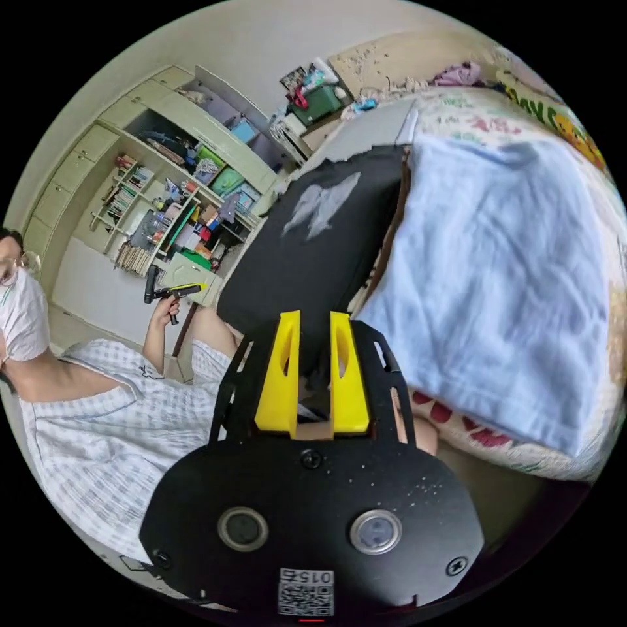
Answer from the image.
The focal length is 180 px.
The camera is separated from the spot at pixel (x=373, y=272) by 0.40 m.
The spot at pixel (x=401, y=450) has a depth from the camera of 0.04 m.
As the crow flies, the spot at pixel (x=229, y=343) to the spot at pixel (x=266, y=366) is 0.92 m.
